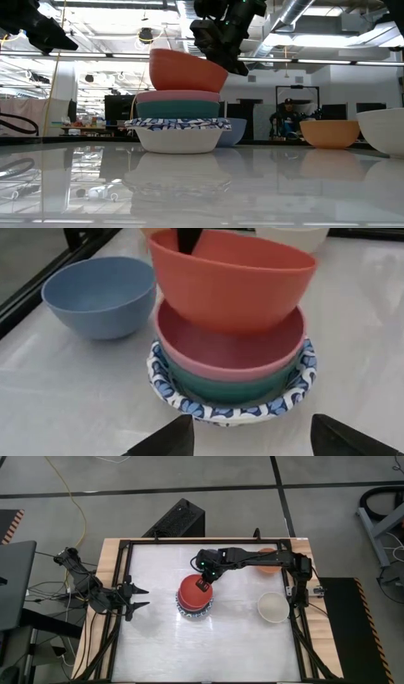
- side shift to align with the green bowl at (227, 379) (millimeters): left 9
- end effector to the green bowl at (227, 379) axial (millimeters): 147
